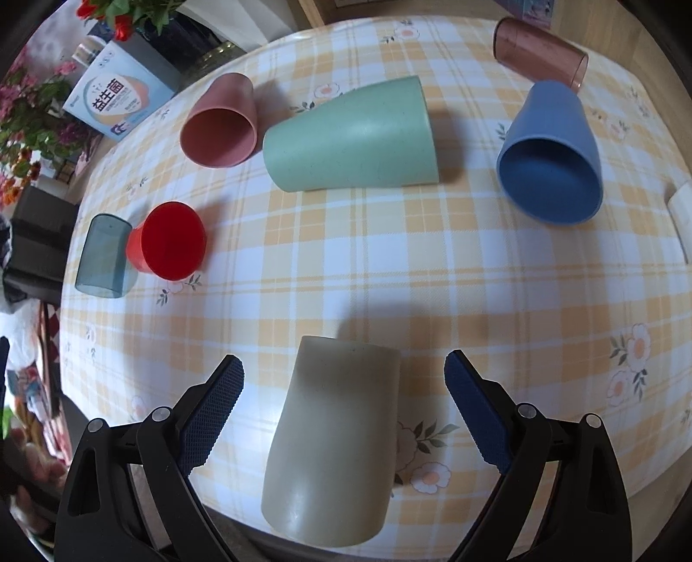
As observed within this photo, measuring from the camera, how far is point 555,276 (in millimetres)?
135

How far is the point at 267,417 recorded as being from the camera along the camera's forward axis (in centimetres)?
17.2

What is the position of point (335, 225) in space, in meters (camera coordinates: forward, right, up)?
(0.184, -0.004, 0.043)

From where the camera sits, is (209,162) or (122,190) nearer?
(209,162)

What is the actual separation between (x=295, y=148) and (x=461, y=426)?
0.198 m

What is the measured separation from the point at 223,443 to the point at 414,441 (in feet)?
0.492

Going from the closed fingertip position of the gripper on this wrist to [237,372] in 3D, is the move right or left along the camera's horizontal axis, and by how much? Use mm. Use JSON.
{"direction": "left", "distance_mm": 46}

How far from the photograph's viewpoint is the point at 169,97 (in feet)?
1.257

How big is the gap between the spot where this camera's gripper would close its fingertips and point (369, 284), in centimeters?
5.8

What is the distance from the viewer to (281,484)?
9.5 centimetres

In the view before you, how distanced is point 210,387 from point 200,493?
0.692 ft

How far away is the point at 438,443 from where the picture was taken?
0.454ft

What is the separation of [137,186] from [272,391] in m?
0.356

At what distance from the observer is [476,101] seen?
17.1 cm

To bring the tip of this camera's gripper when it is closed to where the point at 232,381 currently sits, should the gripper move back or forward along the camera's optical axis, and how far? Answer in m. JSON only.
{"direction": "back", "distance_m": 0.030}

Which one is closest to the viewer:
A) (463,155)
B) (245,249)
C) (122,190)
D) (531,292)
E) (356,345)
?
(356,345)

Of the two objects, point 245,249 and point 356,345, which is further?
point 245,249

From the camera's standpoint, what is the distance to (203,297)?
20.6 centimetres

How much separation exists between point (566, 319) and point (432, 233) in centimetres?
11.1

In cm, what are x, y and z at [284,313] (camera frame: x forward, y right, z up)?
(18.2, -3.9, -1.8)

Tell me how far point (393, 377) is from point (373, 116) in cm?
13.3

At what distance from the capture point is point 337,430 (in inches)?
4.02

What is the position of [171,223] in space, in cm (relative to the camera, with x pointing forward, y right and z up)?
(18.6, -14.2, 5.3)

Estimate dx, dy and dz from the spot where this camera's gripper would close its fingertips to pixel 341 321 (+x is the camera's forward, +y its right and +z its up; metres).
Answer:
(0.041, -0.001, 0.014)

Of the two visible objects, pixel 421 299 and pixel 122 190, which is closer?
pixel 421 299

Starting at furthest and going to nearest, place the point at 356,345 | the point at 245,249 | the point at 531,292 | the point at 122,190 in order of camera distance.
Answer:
the point at 122,190, the point at 245,249, the point at 531,292, the point at 356,345

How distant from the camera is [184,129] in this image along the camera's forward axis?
0.169 metres
